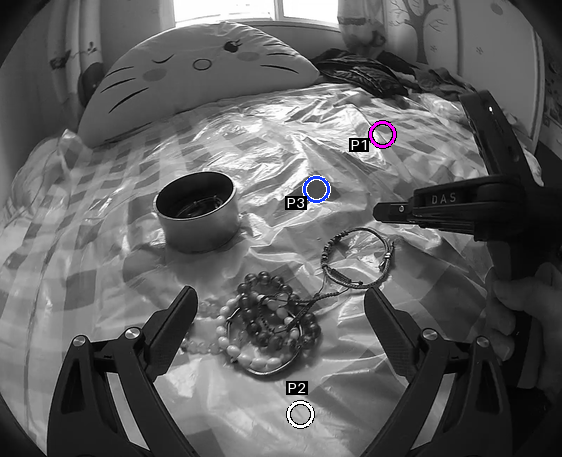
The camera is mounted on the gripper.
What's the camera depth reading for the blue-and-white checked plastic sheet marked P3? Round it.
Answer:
Roughly 27cm.
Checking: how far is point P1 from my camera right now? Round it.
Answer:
Roughly 41cm.
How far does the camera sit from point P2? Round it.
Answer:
Roughly 9cm.
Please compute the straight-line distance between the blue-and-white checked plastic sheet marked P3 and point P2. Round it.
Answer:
Roughly 25cm.
